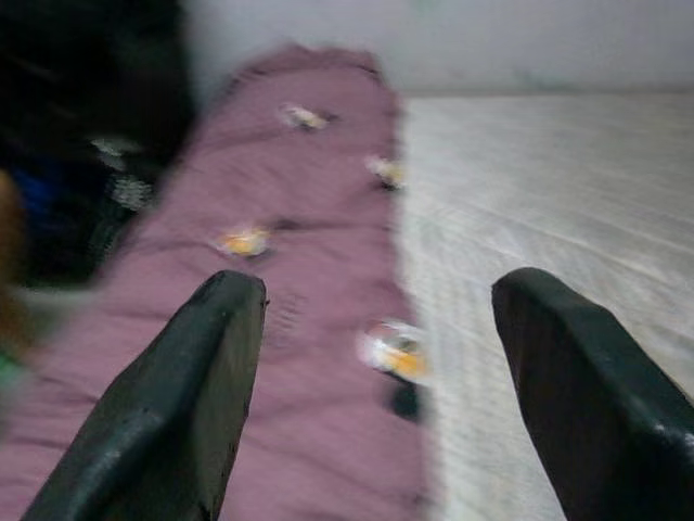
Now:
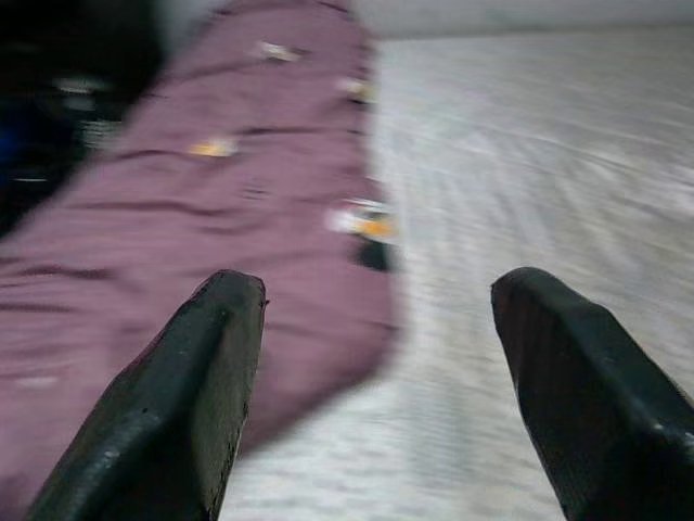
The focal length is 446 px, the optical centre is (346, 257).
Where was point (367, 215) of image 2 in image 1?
[399, 344]
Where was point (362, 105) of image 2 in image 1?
[392, 192]
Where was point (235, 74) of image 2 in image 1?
[264, 143]
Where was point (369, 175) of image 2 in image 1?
[399, 284]
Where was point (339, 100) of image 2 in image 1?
[370, 185]
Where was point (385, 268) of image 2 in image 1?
[418, 418]
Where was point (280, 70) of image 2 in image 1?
[309, 140]
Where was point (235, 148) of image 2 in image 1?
[266, 244]
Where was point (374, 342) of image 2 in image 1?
out of view
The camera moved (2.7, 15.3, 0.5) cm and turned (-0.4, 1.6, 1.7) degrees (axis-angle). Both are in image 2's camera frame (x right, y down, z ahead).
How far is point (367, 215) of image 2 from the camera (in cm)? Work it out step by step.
Match in image 1: (399, 344)
Lens distortion: small
Corrected for the turn = (399, 344) rotated by (0.4, -1.6, -1.7) degrees = (389, 339)
Shift in y = 339 - 215 = 124 px
Pixels from centre = 339 - 257 = 82 px
Depth = (focal length * move down - pixels from centre * move ahead) / shift = (446 * 15.3 - 82 * 0.5) / 124 = (6823.8 - 41) / 124 = 6782.8 / 124 = 54.7 cm
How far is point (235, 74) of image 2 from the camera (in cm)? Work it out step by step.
Match in image 1: (264, 143)
Lens distortion: small
Corrected for the turn = (264, 143) rotated by (0.4, -1.6, -1.7) degrees = (247, 142)
Shift in y = 142 - 74 = 68 px
Pixels from centre = 142 - 257 = -115 px
Depth = (focal length * move down - pixels from centre * move ahead) / shift = (446 * 15.3 - (-115) * 0.5) / 68 = (6823.8 - (-57.5)) / 68 = 6881.3 / 68 = 101.2 cm
